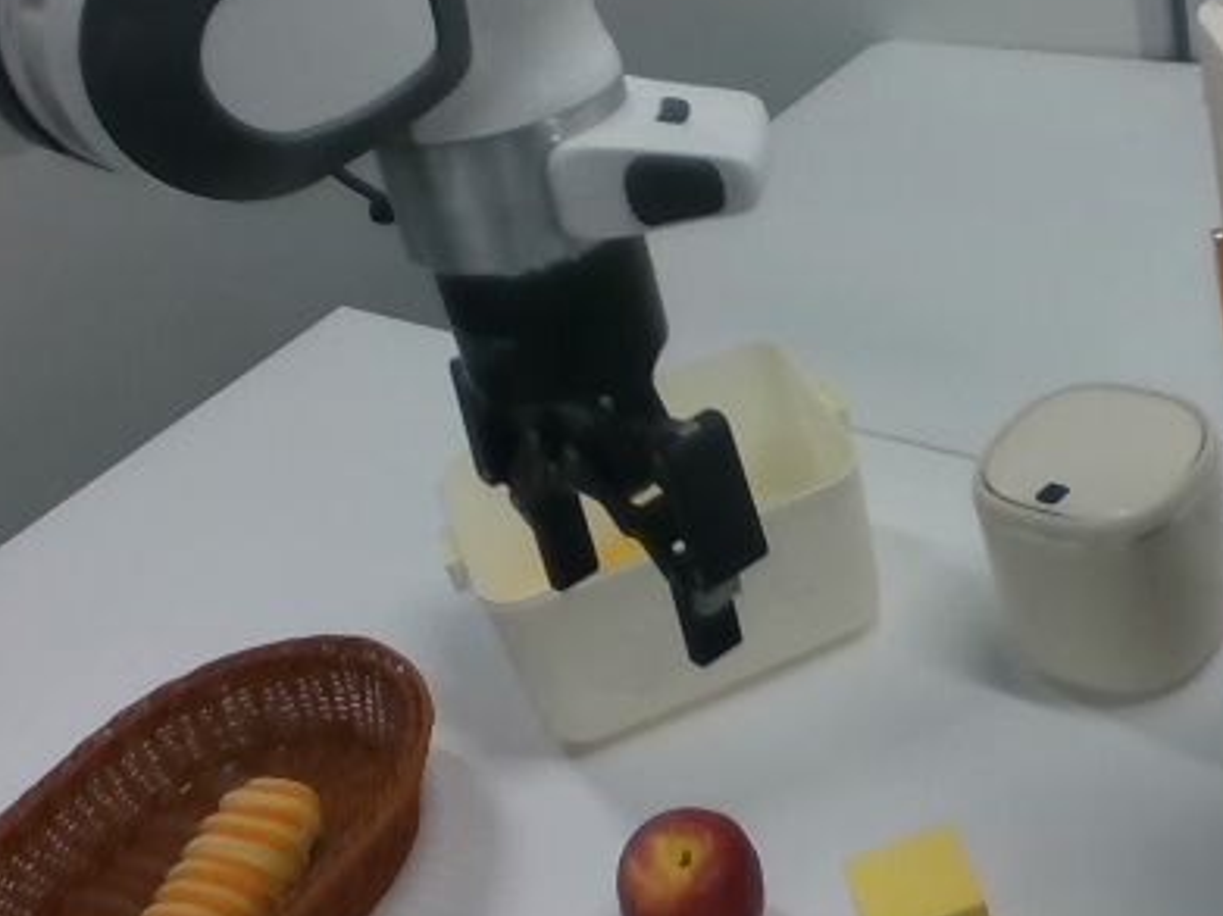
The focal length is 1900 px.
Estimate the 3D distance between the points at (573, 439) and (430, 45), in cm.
17.1
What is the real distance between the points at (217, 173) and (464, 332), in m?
0.129
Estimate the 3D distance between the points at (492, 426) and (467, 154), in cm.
16.7
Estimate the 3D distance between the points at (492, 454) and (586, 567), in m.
0.062
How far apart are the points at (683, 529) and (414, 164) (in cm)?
15.4
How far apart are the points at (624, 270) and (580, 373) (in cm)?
3.8
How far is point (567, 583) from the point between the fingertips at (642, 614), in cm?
4.4
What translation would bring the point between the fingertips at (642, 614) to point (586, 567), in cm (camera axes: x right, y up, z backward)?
-2.6, 1.5, -3.2
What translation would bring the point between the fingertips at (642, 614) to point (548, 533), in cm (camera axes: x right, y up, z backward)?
-3.9, 3.1, -1.5
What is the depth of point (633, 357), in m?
0.659
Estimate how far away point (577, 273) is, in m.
0.641
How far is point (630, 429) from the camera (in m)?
0.663
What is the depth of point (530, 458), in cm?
71.0
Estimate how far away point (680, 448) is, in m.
0.643
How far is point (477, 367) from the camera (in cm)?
65.9
